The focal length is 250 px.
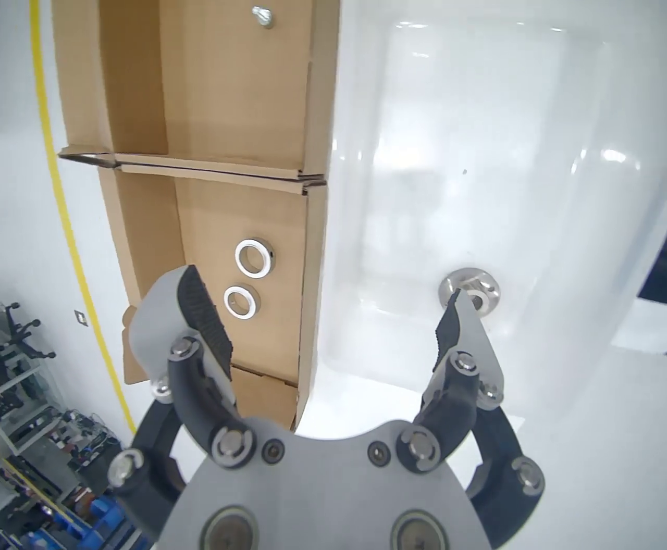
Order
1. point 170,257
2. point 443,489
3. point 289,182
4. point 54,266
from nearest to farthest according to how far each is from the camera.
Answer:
point 443,489 < point 289,182 < point 170,257 < point 54,266

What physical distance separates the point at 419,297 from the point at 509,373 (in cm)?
13.9

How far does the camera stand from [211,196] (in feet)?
0.988

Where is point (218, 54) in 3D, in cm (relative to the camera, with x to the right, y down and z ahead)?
(-10.8, -22.8, 23.8)

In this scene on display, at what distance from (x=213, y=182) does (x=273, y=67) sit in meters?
0.136

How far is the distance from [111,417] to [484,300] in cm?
345.9

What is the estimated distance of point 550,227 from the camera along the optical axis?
21.3 cm

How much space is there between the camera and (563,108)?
0.179m

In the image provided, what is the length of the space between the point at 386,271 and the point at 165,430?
0.778 ft

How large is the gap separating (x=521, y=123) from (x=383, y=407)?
0.356 m

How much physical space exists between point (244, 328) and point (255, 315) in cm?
3.5

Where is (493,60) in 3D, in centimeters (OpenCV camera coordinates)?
(13.4, -17.3, 18.1)

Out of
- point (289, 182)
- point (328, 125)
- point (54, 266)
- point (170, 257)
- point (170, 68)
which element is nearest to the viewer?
point (289, 182)

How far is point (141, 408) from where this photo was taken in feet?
6.860

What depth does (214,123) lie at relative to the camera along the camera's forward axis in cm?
26.8

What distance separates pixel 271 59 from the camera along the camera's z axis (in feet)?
0.744

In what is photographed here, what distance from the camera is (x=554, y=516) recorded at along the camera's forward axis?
0.374m

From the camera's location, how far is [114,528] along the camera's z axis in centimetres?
303.2

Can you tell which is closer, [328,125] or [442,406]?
[442,406]

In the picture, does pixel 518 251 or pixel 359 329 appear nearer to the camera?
pixel 518 251

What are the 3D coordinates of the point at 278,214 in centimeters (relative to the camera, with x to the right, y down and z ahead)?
(-5.4, -7.5, 28.4)

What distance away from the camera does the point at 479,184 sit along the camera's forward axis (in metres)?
0.217
